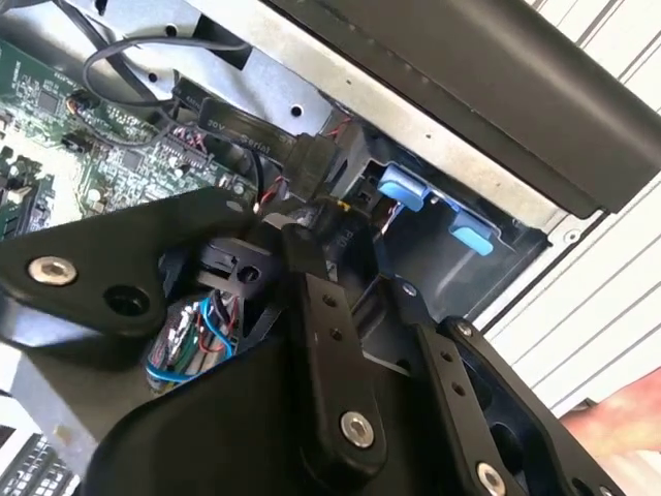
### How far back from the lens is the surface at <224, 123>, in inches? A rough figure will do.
It's 4 in away.

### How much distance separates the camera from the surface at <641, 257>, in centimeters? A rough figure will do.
That's 32 cm.

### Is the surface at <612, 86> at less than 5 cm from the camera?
No.

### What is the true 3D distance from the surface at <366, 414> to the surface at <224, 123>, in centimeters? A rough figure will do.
My estimate is 7 cm.

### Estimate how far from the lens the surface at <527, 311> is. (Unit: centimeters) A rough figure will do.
Depth: 36 cm.

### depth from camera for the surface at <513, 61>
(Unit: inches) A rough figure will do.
The camera is 4 in from the surface at <513, 61>.

